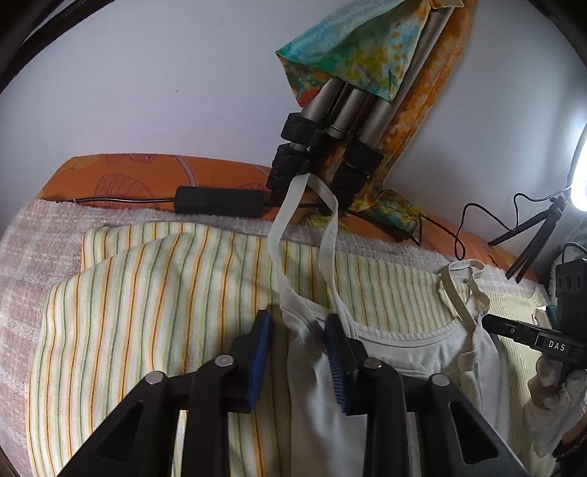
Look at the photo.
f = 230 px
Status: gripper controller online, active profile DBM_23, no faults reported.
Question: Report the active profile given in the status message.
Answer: The active profile is DBM_23.

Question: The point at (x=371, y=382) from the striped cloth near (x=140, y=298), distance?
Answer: 0.115 m.

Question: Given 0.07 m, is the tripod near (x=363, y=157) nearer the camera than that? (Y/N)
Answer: N.

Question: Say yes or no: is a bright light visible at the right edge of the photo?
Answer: Yes, a bright light is visible.

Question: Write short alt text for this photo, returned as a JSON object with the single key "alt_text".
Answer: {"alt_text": "Black gripper fingers reaching over a white garment with straps, lying on layered fabrics beside tripod-like stands"}

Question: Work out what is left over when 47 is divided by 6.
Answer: The remainder is 5, because 6 times 7 is 42.

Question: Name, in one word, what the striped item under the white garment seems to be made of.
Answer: Fabric

